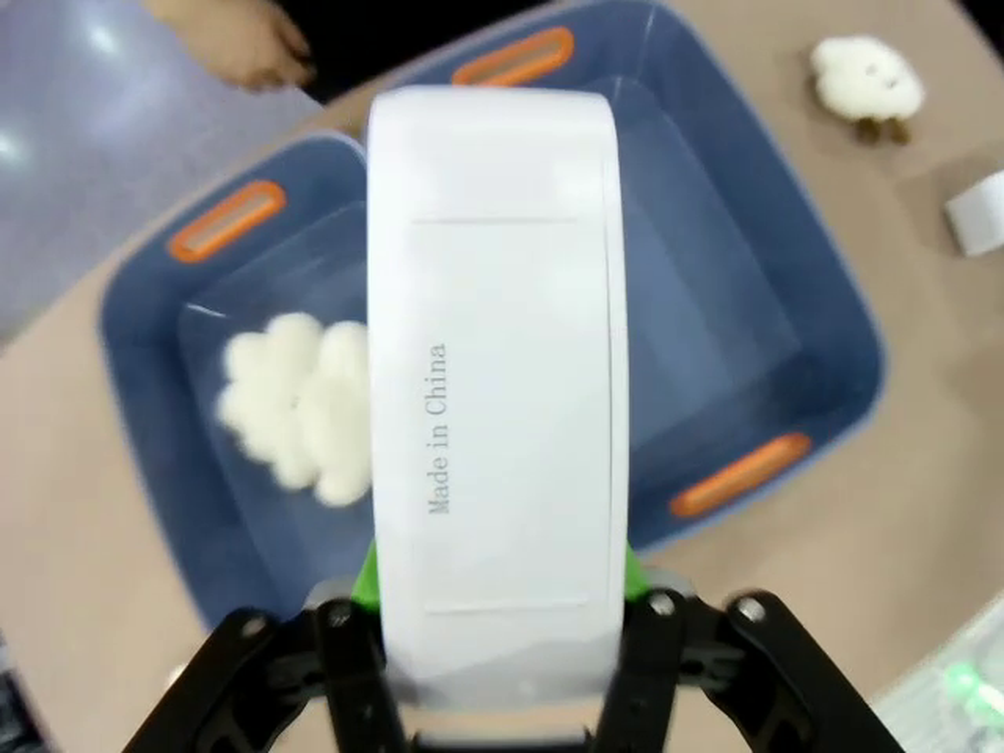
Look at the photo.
Verify: width of the white digital clock at (496, 392) > 10 centimetres? Reply YES or NO.
NO.
Please tell me the depth of the white digital clock at (496, 392) as seen from the camera. Round it. Spell it out.
Ten centimetres.
